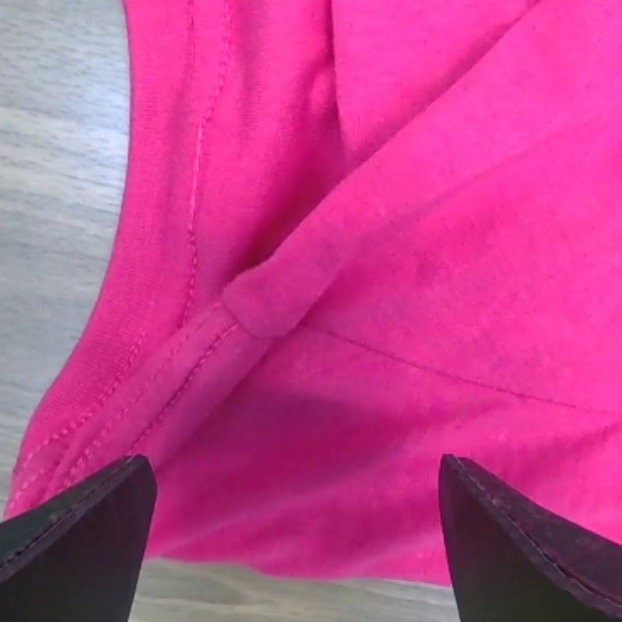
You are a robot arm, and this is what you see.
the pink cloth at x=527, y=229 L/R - Right
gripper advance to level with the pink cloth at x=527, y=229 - 2.2 inches
